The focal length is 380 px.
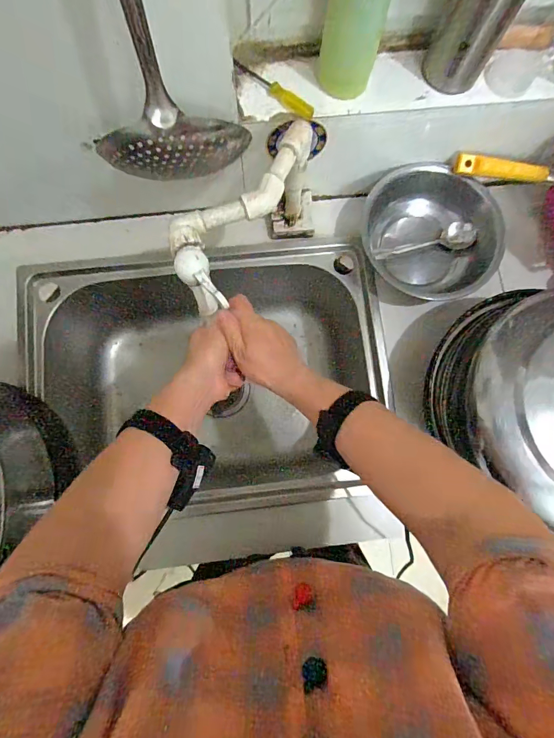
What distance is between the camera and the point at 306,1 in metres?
0.426

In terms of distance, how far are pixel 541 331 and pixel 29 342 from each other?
0.674 meters

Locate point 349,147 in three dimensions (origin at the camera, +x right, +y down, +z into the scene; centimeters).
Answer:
(12.2, -37.2, 63.7)

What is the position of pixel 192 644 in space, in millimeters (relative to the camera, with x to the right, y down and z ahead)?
(-56, 182, 252)

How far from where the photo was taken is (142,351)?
0.772 m

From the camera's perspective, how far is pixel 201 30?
0.383 m

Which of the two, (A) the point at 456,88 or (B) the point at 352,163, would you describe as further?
(B) the point at 352,163

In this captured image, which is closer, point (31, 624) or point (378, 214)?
point (31, 624)

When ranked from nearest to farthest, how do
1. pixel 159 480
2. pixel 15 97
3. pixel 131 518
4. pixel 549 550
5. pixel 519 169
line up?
1. pixel 549 550
2. pixel 131 518
3. pixel 159 480
4. pixel 519 169
5. pixel 15 97

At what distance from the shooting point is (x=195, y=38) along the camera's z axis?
38.7cm

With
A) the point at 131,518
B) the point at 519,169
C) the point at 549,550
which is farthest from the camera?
the point at 519,169

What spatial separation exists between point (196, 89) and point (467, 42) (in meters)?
0.305

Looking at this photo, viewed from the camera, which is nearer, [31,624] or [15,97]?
[31,624]

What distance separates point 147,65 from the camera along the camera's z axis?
321 millimetres

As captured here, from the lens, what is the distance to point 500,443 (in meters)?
0.416

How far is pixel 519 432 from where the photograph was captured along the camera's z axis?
402 millimetres

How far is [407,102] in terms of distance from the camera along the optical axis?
0.478 metres

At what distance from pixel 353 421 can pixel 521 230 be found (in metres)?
0.520

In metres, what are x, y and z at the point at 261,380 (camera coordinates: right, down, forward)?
(-0.017, 0.013, 0.426)

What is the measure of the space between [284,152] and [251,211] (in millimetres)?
81

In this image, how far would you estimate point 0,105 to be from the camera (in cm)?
61.7

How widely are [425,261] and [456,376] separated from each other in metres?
0.206

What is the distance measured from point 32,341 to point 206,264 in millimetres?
369
